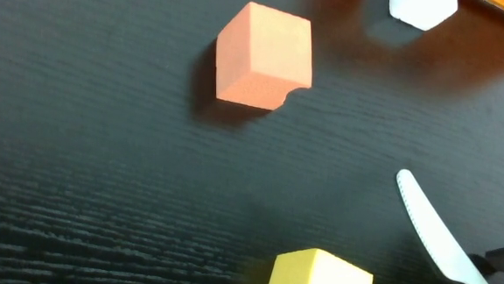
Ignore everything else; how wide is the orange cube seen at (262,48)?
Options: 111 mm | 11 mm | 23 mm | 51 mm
51 mm
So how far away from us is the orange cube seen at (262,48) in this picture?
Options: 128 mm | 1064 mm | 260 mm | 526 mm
260 mm
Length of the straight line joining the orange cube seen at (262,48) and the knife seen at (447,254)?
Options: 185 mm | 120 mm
185 mm
